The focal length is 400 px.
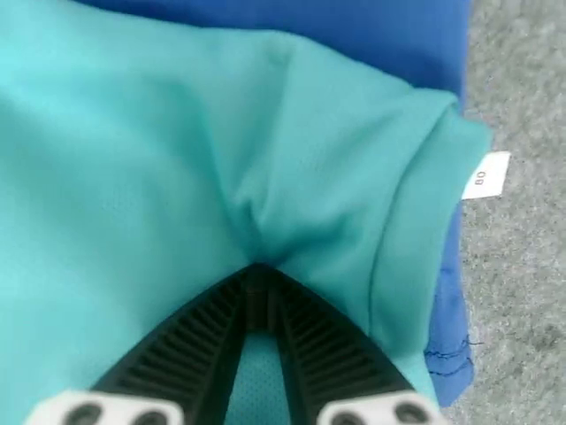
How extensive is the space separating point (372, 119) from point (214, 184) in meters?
0.056

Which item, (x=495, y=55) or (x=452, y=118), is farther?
(x=495, y=55)

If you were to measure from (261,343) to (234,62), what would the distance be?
8.8 centimetres

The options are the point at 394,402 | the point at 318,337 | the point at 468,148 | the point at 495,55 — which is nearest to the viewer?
the point at 394,402

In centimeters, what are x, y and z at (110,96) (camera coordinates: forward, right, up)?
(12.5, -5.6, 3.6)

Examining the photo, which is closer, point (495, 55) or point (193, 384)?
point (193, 384)

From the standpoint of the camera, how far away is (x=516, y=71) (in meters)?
0.157

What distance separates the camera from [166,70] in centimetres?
12.4

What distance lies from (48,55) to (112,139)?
0.101 feet

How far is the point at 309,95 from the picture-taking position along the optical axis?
0.407 feet

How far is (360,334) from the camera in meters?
0.099

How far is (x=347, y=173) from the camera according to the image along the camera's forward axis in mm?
122

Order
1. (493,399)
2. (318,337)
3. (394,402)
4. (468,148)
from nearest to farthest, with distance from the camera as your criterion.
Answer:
(394,402) < (318,337) < (468,148) < (493,399)

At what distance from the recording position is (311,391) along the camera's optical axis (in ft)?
0.270

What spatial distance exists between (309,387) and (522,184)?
0.432 ft

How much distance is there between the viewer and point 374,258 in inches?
4.94

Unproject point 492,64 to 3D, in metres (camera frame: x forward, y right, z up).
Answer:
(0.156, 0.078, 0.058)

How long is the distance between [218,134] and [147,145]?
0.023 metres

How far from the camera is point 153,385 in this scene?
82 mm

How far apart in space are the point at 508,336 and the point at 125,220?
0.549 ft

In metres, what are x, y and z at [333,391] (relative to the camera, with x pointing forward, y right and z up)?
(0.082, 0.009, -0.037)

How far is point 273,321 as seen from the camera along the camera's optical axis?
0.391 feet
